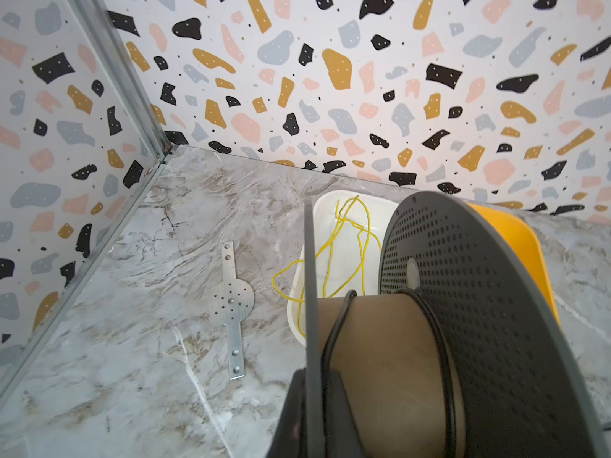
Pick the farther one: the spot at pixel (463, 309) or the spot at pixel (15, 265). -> spot at pixel (15, 265)
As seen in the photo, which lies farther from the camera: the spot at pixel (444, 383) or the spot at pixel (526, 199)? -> spot at pixel (526, 199)
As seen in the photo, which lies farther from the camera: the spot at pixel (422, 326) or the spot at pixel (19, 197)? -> spot at pixel (19, 197)
